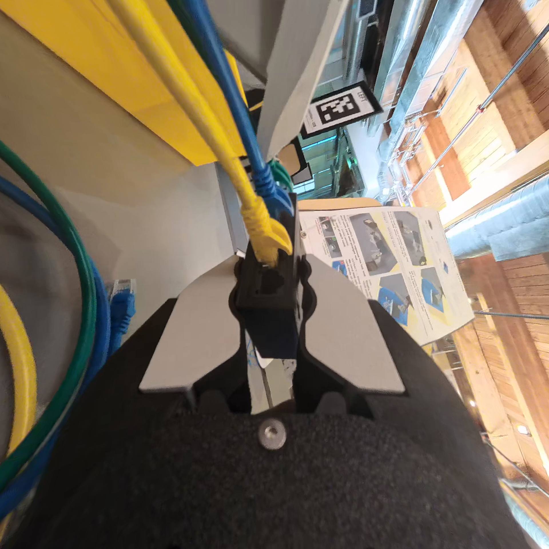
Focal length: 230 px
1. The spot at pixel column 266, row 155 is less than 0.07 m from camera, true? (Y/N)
N
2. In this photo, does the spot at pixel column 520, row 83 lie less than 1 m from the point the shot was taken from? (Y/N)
N
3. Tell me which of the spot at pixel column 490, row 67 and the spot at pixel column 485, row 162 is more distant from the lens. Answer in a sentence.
Comparing the spot at pixel column 490, row 67 with the spot at pixel column 485, row 162, the object at greater depth is the spot at pixel column 485, row 162.
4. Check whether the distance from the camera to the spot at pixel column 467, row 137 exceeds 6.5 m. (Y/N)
N
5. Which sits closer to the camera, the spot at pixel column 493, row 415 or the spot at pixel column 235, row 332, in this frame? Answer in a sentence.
Depth-wise, of the spot at pixel column 493, row 415 and the spot at pixel column 235, row 332, the nearer is the spot at pixel column 235, row 332.
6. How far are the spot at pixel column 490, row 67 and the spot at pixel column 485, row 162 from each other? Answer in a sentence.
A straight line from the spot at pixel column 490, row 67 to the spot at pixel column 485, row 162 would be 1.11 m long.
